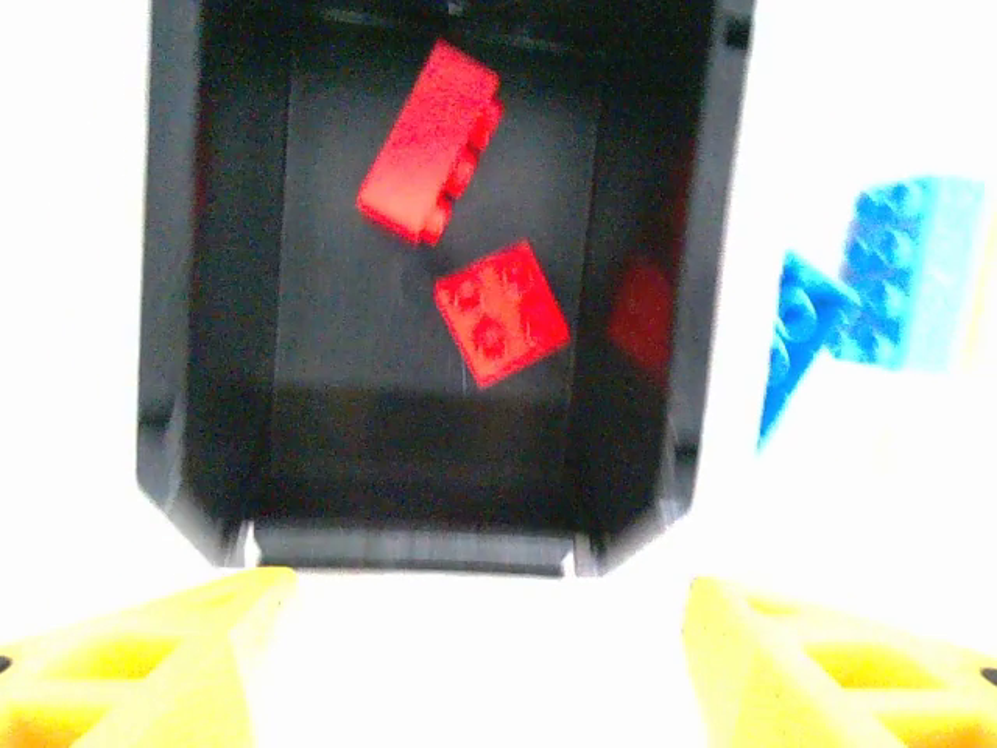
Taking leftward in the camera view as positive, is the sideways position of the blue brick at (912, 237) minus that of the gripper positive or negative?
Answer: Negative
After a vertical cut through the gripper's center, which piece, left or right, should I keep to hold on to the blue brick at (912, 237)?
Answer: Right
